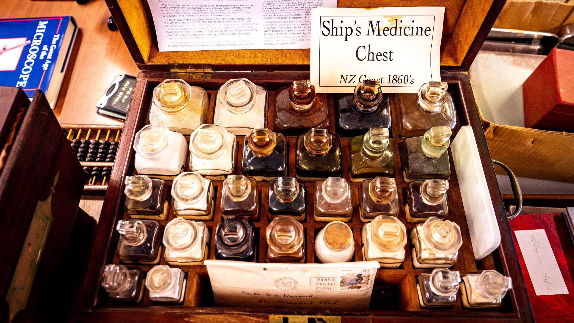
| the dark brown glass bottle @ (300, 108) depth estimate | 49.7 cm |
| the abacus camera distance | 61.7 cm |
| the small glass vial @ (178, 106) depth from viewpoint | 49.8 cm |
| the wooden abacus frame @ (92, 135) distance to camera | 66.2 cm |
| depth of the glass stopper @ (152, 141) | 47.1 cm |
